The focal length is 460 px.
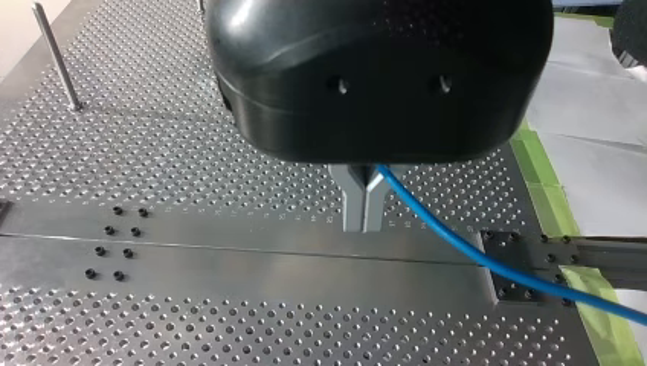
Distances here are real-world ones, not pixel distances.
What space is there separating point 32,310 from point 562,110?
2.669 feet

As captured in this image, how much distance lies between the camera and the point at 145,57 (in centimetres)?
79.2

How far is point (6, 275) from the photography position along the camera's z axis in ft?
1.62

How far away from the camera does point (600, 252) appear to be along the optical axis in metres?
0.59

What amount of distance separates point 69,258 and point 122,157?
165 millimetres

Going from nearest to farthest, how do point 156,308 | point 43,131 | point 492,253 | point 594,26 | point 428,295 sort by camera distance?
point 156,308 → point 428,295 → point 492,253 → point 43,131 → point 594,26

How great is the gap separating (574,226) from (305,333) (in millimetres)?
381

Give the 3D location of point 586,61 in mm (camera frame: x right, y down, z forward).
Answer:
(518, -273, 935)

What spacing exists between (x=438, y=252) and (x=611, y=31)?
803 mm

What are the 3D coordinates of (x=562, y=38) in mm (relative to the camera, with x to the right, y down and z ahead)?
(490, -333, 977)

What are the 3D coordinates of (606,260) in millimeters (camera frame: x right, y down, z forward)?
(349, 79, 585)

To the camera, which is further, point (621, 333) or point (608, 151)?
point (608, 151)

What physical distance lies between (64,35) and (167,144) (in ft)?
1.17

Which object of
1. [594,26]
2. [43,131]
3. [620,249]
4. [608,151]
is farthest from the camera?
[594,26]

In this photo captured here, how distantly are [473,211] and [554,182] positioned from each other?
5.71 inches

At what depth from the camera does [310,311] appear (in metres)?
0.49

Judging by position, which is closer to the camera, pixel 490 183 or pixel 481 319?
pixel 481 319

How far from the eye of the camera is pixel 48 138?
0.64 m

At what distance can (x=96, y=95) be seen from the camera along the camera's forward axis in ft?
2.34

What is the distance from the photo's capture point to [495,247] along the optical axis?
0.57 meters

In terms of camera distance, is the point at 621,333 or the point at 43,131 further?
the point at 43,131

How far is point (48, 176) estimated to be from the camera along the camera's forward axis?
594 mm

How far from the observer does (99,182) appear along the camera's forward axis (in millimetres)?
595
